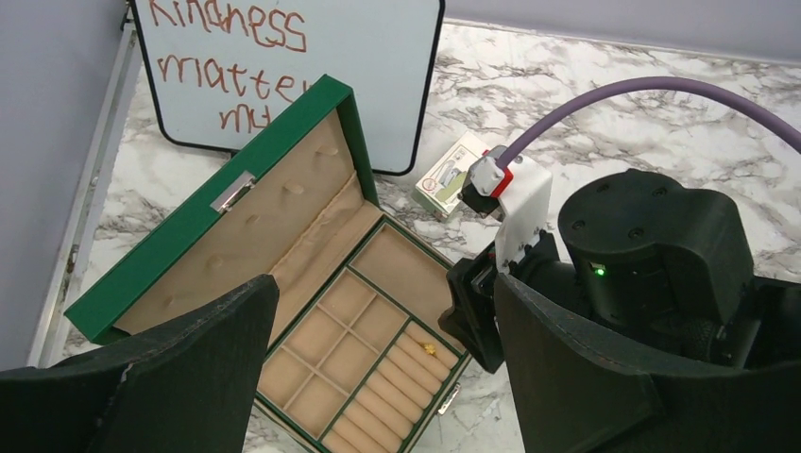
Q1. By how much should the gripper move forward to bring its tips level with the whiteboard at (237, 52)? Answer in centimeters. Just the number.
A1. 32.8

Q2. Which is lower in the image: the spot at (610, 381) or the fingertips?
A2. The spot at (610, 381)

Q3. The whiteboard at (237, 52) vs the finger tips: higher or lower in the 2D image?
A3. Higher

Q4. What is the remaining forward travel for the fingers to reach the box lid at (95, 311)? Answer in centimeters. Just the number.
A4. 3.3

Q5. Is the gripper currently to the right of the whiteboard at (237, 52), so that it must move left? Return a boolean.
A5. True

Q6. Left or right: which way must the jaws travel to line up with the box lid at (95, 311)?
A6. left

